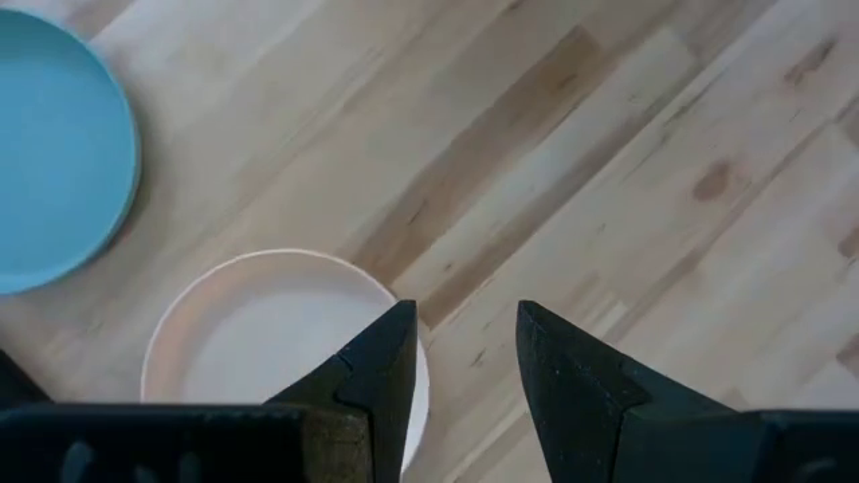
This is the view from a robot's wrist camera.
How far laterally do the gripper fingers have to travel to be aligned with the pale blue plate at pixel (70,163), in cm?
26.0 centimetres left
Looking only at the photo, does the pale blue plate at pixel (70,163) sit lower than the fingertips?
no
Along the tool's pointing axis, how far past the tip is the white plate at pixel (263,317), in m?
approx. 0.171 metres
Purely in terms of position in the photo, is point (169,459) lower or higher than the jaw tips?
lower
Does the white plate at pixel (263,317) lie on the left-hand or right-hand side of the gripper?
left
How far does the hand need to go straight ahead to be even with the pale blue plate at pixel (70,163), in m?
approx. 0.200 metres
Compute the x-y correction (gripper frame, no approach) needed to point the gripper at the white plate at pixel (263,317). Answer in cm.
12.9 centimetres left and 9.6 centimetres down
